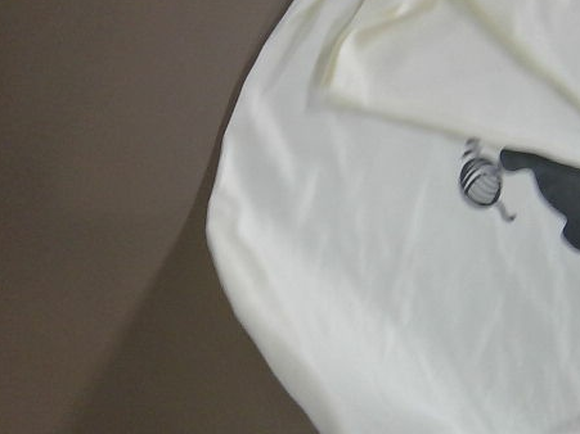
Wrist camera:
pixel <216, 167> depth estimate	12.3 inches.
camera proximity pixel <67, 394> vs pixel <421, 121>	Pixel <67, 394>.
additional distance pixel <575, 272> beyond pixel <70, 387>	3.5 inches.
pixel <81, 249> depth (from camera)	11.4 inches.
pixel <129, 366> distance from viewpoint	11.5 inches.
